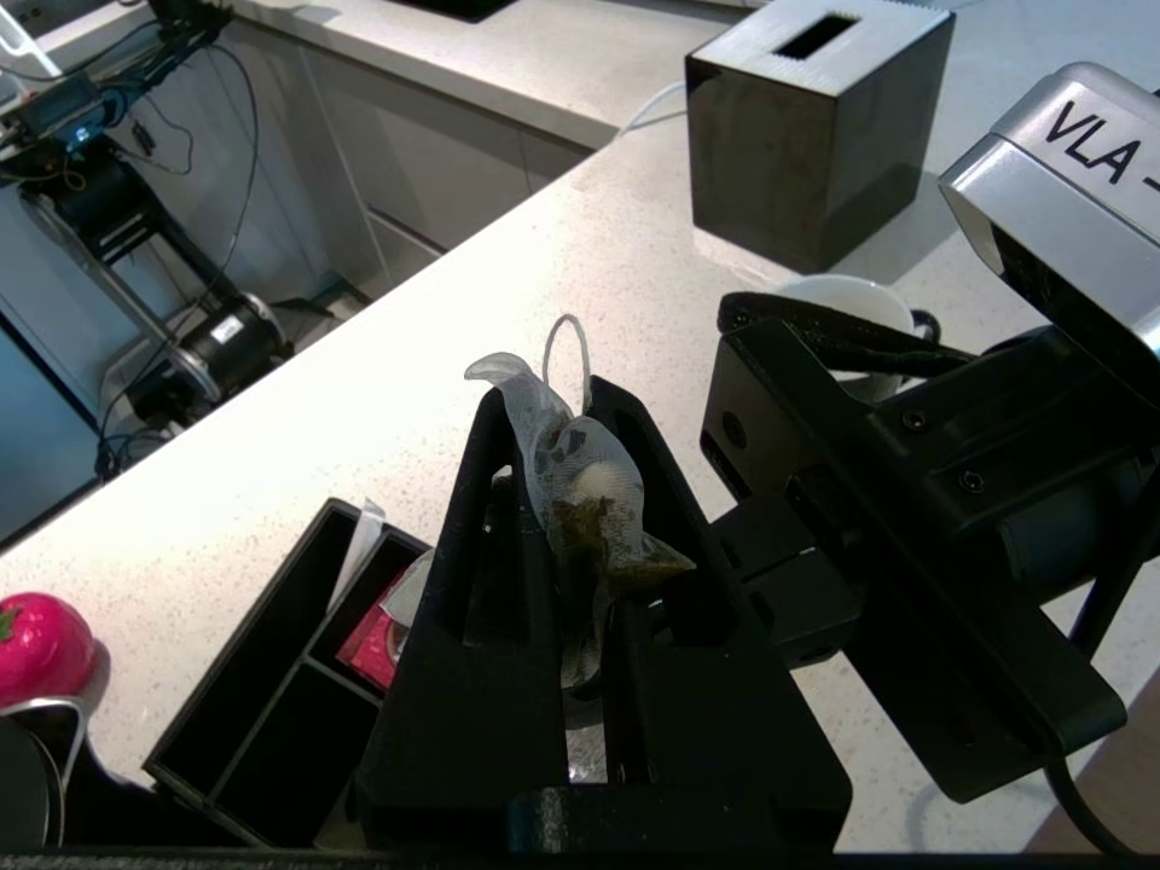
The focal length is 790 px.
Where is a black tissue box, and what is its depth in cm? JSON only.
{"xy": [812, 121], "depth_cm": 51.4}
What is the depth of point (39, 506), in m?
1.741
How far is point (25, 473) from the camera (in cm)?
169.1
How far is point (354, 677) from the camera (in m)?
0.412
